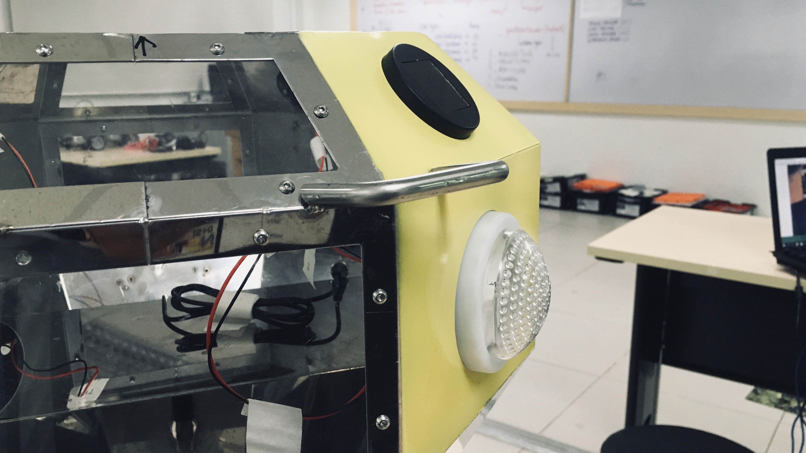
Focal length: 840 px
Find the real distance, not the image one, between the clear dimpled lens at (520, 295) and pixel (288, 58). roughly 11.4 inches
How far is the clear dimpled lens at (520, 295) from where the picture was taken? roughly 28.6 inches
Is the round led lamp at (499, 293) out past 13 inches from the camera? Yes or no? yes
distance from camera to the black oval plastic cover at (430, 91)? roughly 29.7 inches
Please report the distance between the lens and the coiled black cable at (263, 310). roughly 34.6 inches
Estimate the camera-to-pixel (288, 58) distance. roughly 28.9 inches
